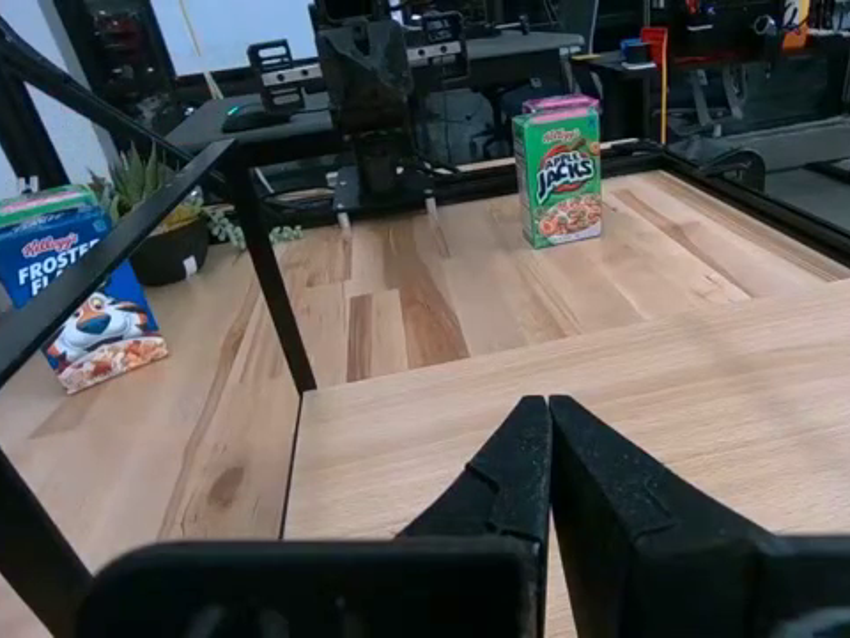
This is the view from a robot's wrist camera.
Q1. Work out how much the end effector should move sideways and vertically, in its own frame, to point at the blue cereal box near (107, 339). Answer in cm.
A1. 30.8 centimetres left and 11.0 centimetres down.

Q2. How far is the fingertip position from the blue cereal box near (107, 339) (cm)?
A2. Roughly 44.6 centimetres.

